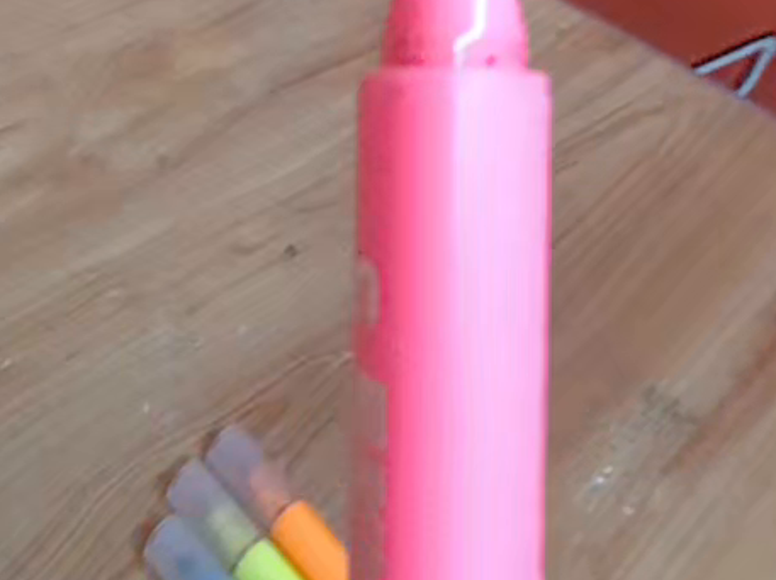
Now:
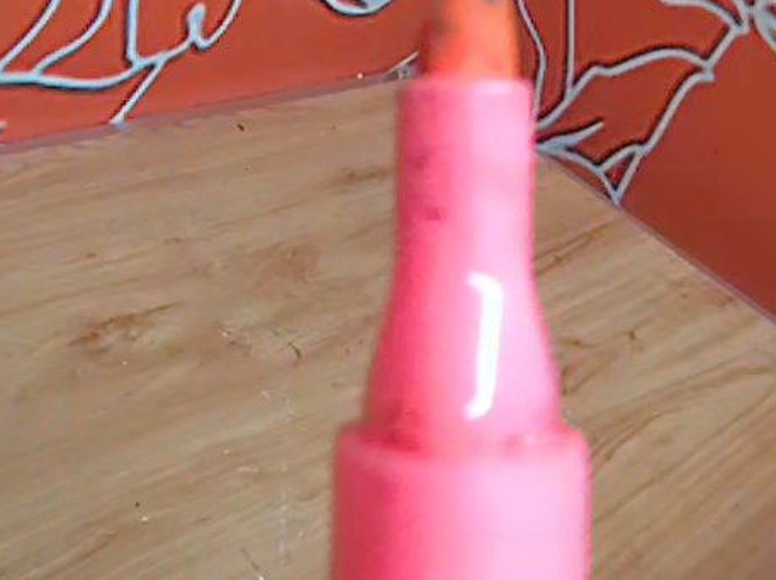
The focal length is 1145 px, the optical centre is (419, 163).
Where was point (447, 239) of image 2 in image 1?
moved
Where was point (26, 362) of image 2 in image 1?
out of view
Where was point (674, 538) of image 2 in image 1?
[587, 294]
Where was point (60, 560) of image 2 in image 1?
out of view
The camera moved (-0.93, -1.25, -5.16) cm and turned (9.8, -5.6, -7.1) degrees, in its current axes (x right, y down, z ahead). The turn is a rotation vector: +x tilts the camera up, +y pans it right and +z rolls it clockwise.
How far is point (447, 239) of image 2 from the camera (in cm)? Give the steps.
Match in image 1: it moved, so can't triangulate
Estimated depth: about 6.2 cm
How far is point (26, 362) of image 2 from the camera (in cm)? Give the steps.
Match in image 1: out of view, so can't triangulate
Estimated depth: about 50.4 cm
